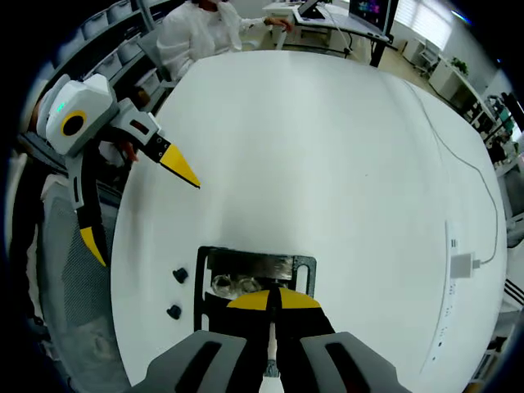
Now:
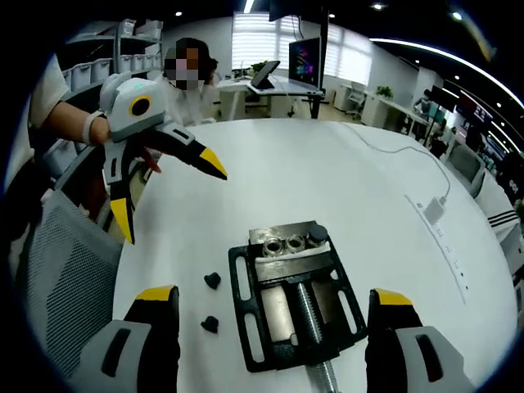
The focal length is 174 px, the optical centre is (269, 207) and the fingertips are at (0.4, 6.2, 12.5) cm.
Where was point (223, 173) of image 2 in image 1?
[195, 182]
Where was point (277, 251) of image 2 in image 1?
[227, 288]
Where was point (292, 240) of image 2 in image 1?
[246, 283]
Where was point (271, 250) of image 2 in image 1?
[220, 285]
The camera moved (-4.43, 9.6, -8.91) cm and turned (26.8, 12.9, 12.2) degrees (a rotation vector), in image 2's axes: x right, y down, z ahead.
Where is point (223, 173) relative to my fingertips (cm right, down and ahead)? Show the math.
Match in image 1: (195, 182)
Lens distortion: small
Without the rotation = (195, 182) rotated by (-26.8, -12.9, -12.2) degrees = (140, 293)
Disparity in y = 293 - 173 = 120 px
Pixels from centre = 293 - 207 = 86 px
Depth = (focal length × move down - pixels from centre × move ahead) / disparity = (174 × 9.6 - 86 × (-8.91)) / 120 = (1670.4 - (-766.26)) / 120 = 2436.66 / 120 = 20.3 cm
Right of the camera ≈ -5.5 cm
Down from the camera ≈ -4.2 cm
Offset = (right, down, depth) - fingertips = (-5.5, -4.2, 20.3) - (0.4, 6.2, 12.5) = (-5.9, -10.4, 7.8) cm
Between the fingers? no
